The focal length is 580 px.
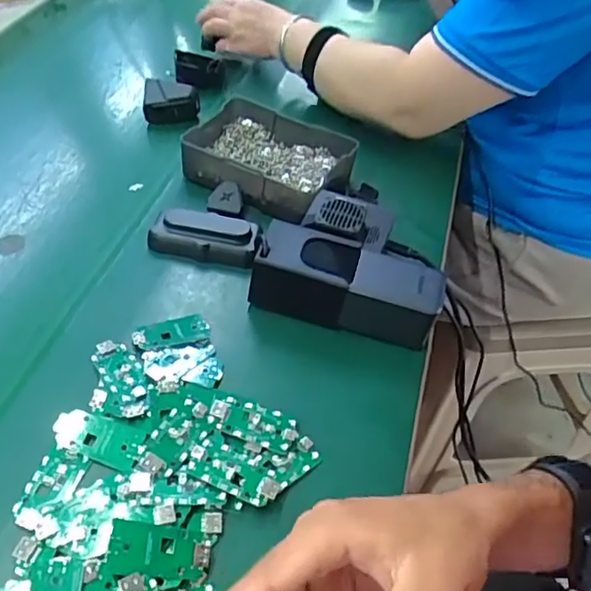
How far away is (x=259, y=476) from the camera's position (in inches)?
15.42

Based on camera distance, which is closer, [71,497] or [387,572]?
[387,572]

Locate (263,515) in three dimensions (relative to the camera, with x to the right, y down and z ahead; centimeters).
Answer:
(-2.2, 15.2, 38.7)

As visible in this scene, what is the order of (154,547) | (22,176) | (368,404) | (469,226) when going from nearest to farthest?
1. (154,547)
2. (368,404)
3. (22,176)
4. (469,226)

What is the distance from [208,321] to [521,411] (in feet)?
3.52

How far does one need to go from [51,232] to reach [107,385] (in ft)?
0.71

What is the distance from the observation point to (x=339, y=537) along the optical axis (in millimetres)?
257

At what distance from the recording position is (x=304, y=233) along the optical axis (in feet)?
1.65

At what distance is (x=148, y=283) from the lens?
0.52 m

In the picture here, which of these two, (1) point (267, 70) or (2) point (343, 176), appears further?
(1) point (267, 70)

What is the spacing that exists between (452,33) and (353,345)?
376mm

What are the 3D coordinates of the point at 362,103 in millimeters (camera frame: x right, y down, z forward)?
(82, -241, 754)

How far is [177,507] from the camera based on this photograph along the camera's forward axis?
1.211 feet

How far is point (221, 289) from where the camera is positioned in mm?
526

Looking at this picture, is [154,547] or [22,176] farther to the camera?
[22,176]

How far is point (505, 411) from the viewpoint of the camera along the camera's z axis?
1355 mm

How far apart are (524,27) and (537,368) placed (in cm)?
49.5

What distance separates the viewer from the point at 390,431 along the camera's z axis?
1.449ft

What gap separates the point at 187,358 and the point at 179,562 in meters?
0.16

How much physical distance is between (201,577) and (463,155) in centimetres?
58.7

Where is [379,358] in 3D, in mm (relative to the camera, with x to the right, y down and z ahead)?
(69, 54, 493)

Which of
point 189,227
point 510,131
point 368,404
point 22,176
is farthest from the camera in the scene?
point 510,131

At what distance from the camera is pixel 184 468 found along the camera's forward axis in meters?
0.39
